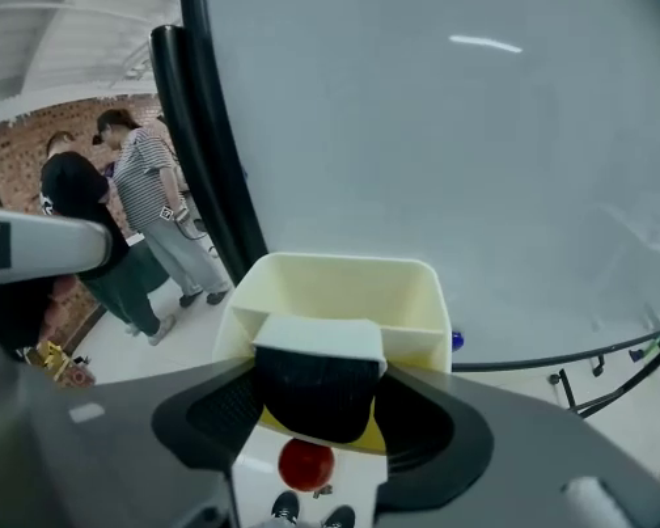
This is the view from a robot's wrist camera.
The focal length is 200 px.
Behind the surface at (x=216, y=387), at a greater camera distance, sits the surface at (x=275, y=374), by two centimetres.
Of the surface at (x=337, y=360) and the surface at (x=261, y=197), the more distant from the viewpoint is the surface at (x=261, y=197).
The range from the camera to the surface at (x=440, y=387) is seven centimetres.
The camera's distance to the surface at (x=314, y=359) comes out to eight centimetres.
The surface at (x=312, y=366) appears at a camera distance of eight centimetres.
